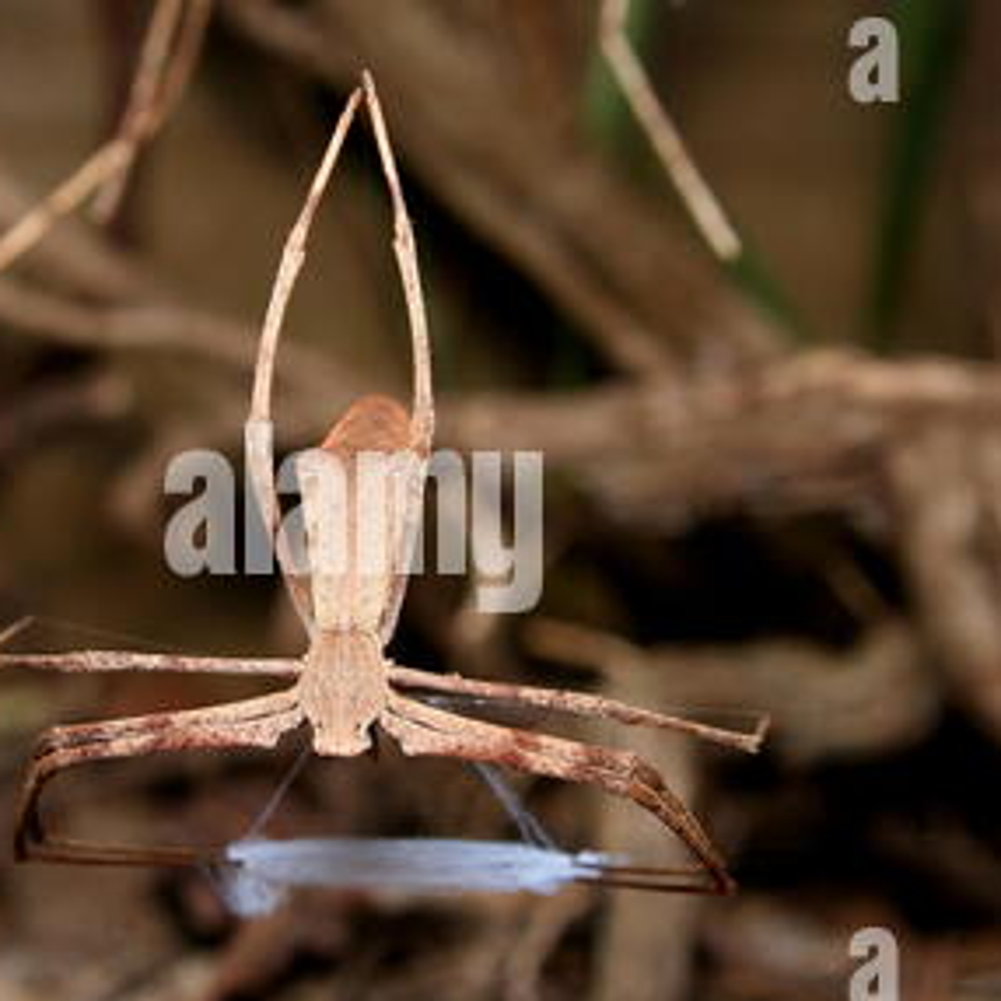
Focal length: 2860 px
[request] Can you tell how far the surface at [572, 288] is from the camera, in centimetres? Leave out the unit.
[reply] 29.9
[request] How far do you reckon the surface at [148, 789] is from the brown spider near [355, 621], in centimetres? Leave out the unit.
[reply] 10.0
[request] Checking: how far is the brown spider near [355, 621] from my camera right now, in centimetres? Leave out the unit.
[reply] 19.9
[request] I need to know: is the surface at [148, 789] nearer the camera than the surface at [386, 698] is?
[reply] No
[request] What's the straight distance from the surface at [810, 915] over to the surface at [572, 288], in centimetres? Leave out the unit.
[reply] 7.0
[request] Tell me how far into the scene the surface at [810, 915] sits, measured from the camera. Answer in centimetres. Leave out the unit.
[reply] 27.8
